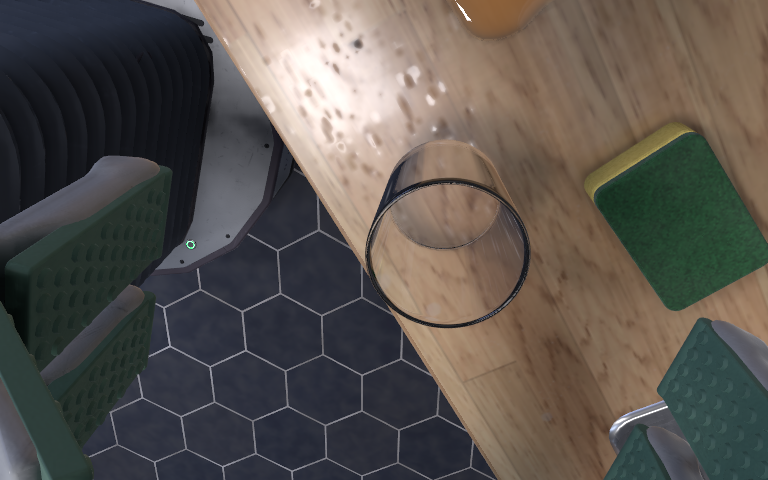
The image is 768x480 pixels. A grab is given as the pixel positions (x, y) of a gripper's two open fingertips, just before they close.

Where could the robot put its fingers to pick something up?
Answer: [[371, 198], [517, 189]]

